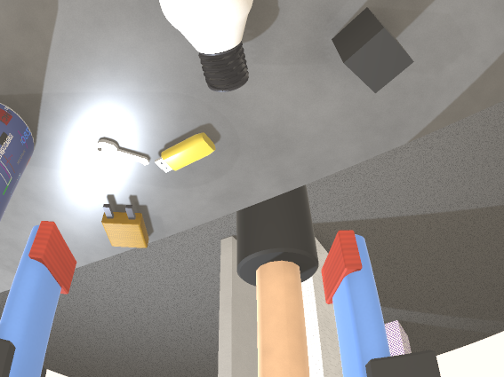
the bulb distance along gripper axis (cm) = 9.7
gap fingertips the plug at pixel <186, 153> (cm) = 16.3
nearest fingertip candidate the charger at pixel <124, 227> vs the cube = cube
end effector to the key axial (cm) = 14.5
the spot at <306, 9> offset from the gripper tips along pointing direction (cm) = 14.6
